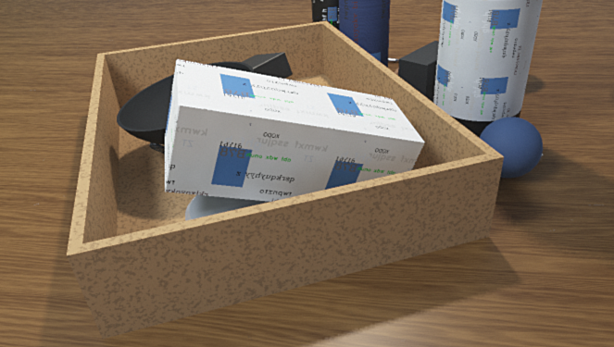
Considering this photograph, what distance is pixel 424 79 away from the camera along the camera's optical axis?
0.58 metres

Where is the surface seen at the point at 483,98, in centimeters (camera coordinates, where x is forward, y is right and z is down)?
(47.3, 16.8, -7.1)

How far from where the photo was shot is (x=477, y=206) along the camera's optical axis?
379 mm

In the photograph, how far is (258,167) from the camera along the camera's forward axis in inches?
14.43

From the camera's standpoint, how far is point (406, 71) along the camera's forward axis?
59.3cm

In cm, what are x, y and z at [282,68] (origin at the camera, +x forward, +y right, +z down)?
(57.0, -2.7, -12.0)

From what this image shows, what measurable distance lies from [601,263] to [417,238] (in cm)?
13.7

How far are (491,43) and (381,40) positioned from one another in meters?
0.22

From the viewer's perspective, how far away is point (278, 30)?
666 millimetres

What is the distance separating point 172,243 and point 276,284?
0.278 ft

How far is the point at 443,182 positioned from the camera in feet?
1.17

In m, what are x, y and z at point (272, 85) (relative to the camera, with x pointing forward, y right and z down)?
(0.392, -0.027, -0.069)

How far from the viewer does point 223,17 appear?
102.7cm

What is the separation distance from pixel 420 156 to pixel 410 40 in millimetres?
421

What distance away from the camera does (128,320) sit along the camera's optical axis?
13.14 inches

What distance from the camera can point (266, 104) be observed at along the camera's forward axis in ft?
1.19
